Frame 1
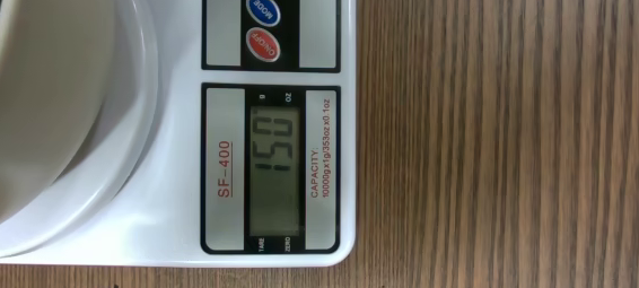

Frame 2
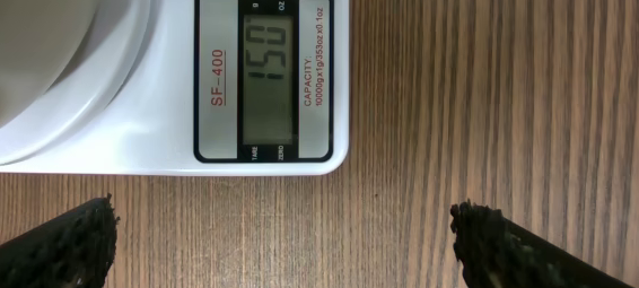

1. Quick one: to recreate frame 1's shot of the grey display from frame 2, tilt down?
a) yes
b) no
b
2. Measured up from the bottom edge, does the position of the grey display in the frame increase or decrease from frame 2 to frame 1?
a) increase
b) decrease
b
